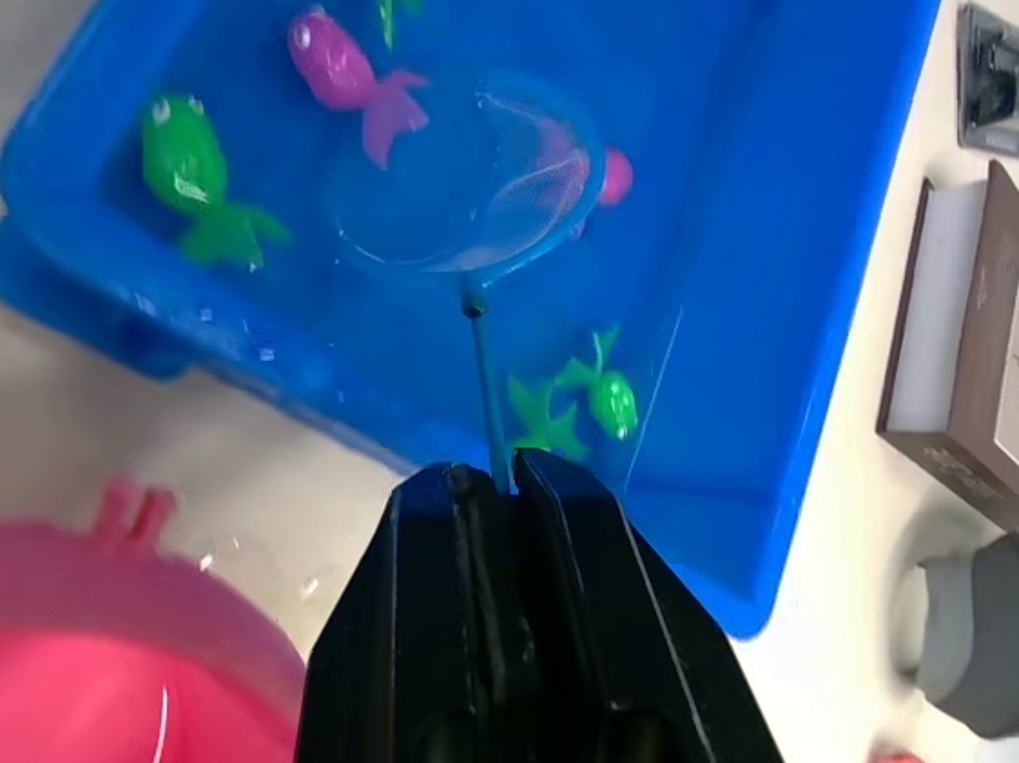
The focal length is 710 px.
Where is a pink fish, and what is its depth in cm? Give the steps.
Location: (330, 60)
Opposite edges: (296, 18), (409, 131)
Span in the image = √((409 − 296)² + (131 − 18)²) = 160 px
Real span ≈ 3.8 cm
Depth = focal length × real span ÷ span in the image = 710 × 3.8 ÷ 160 = 16.9 cm
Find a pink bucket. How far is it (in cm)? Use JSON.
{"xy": [80, 695], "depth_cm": 14.9}
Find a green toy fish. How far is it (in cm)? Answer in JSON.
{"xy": [185, 169], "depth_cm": 15.2}
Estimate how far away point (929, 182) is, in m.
0.425
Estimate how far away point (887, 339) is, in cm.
39.5
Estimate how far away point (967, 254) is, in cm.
38.8
